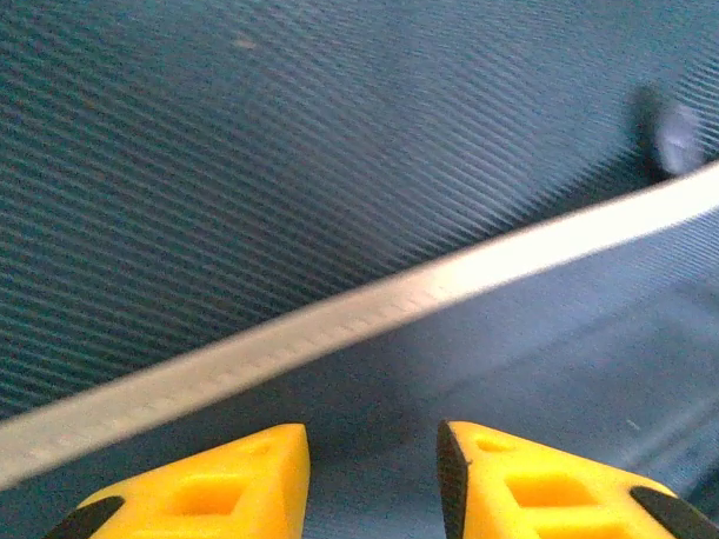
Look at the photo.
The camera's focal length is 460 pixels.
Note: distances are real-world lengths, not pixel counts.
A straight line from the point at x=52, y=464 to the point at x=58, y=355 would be 1.9 cm long.
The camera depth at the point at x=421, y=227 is 9.1 cm.
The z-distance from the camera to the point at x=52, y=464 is 7.7 cm.
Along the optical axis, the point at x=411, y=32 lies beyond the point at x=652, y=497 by 2.7 cm.
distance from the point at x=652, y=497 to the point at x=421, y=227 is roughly 5.7 cm
